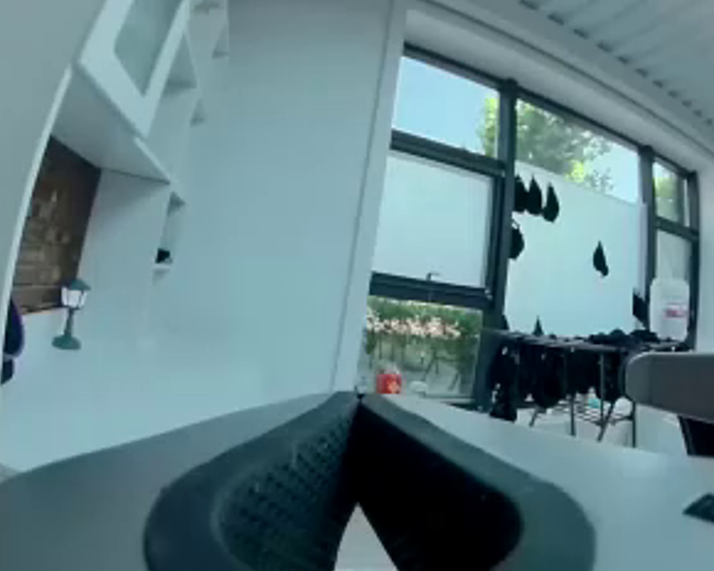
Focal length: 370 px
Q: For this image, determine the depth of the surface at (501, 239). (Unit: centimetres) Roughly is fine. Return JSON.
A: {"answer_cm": 222}
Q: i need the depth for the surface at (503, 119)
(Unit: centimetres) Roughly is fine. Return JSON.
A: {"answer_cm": 225}
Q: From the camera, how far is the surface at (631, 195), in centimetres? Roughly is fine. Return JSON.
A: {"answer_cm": 274}
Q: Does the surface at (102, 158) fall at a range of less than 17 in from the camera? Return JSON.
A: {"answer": false}
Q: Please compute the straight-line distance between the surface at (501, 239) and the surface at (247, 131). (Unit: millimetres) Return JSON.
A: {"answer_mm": 1611}
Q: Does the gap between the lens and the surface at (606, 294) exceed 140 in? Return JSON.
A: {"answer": false}
